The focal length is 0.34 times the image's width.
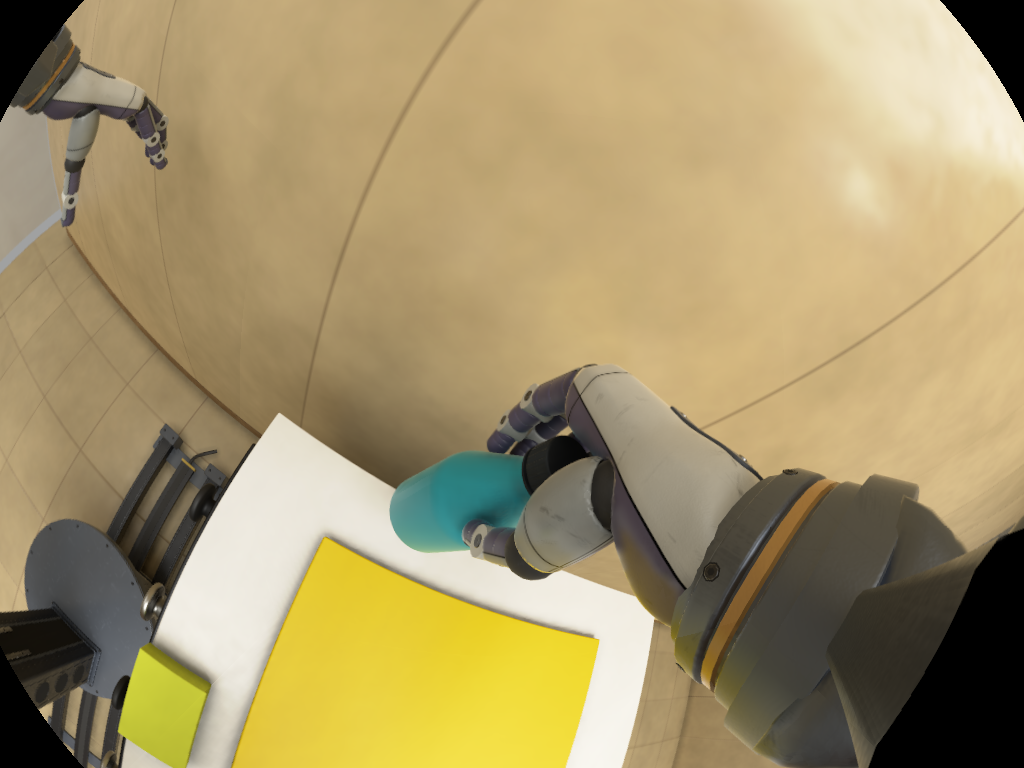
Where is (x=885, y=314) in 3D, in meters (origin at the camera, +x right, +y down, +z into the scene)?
(0.370, -0.069, 0.194)

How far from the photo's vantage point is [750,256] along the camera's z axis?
0.224 metres

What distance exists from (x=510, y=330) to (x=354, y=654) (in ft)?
1.142

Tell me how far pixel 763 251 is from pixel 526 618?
1.436 feet

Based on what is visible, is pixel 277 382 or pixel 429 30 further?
pixel 277 382

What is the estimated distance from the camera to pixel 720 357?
0.991ft

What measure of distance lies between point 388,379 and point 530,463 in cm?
37.0

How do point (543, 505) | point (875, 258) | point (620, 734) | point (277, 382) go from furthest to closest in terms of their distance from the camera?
point (277, 382), point (620, 734), point (875, 258), point (543, 505)

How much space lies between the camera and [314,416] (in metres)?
0.645

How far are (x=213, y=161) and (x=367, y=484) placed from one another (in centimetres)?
45.5

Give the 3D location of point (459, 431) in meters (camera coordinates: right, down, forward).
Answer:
(-0.080, 0.072, 0.518)

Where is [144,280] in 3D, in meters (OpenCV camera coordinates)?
(-0.943, -0.266, 0.497)

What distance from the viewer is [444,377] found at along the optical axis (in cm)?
43.6

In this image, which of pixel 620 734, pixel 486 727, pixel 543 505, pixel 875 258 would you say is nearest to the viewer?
pixel 543 505

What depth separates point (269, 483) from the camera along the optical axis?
25.3 centimetres

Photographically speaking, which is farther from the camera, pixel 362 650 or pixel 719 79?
pixel 362 650

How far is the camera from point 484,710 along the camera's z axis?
24.1cm

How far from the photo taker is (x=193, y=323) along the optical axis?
549 mm

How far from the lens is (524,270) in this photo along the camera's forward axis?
299mm

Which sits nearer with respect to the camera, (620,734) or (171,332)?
(620,734)

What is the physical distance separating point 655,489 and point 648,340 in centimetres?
26.8

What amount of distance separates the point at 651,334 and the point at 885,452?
0.464 m

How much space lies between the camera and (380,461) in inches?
27.51
